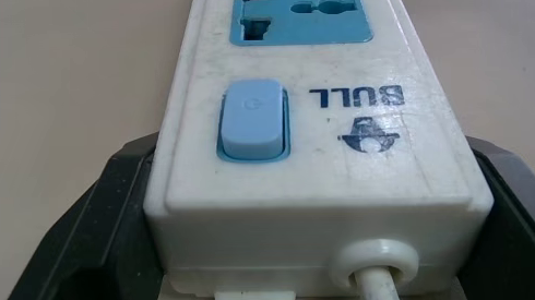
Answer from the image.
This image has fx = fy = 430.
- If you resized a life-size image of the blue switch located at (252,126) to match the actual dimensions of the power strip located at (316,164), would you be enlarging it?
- yes
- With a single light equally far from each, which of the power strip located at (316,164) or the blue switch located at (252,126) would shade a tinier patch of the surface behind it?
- the blue switch
